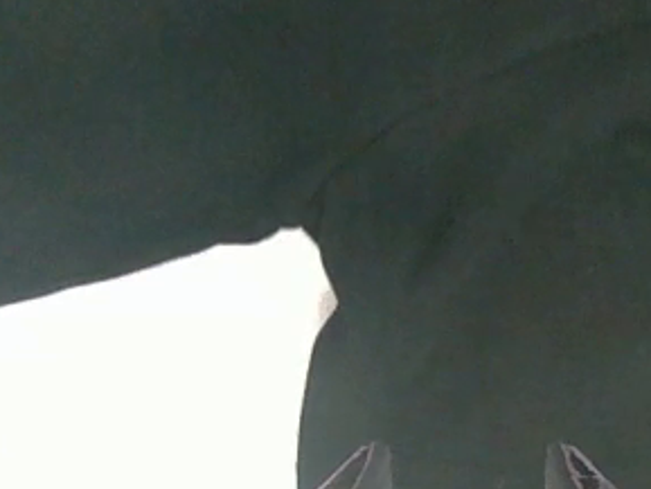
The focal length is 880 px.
Report the depth value at pixel (469, 208). Measure in meters.
The picture puts pixel (469, 208) at a depth of 0.256 m.

Compute the depth of pixel (61, 451) in camera coordinates. Measure in meters.
Measured from the camera, pixel (61, 451) is 0.301 m away.

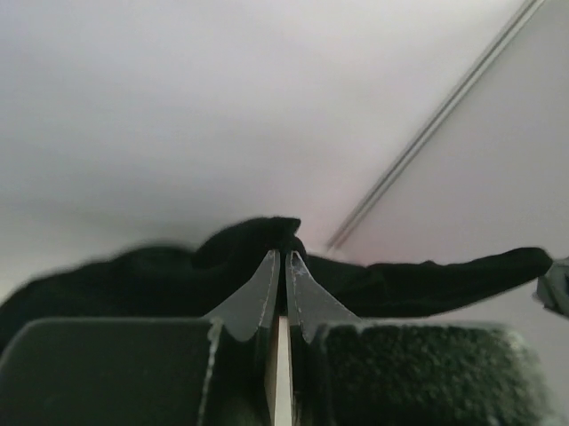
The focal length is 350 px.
Report the depth value at pixel (327, 142). Measure in meters.
The picture puts pixel (327, 142) at a depth of 0.728 m.

Compute the depth of pixel (303, 86) in camera coordinates. Measure in meters.
Measured from the camera, pixel (303, 86) is 0.586 m away.

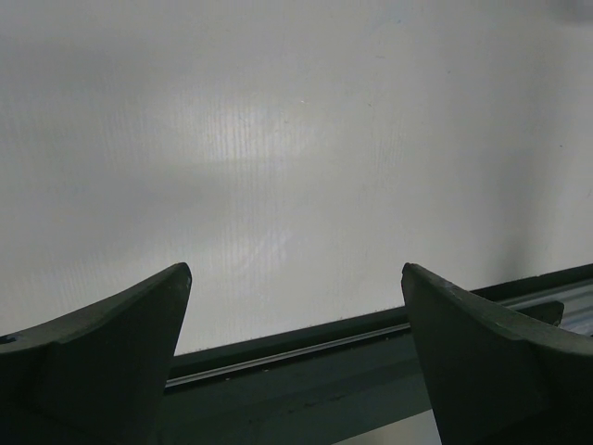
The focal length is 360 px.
Report the depth value at pixel (88, 214). Measure in meters.
The picture puts pixel (88, 214) at a depth of 0.278 m.

Compute the depth of pixel (428, 78) in camera coordinates. Measure in meters.
Measured from the camera, pixel (428, 78) is 0.360 m away.

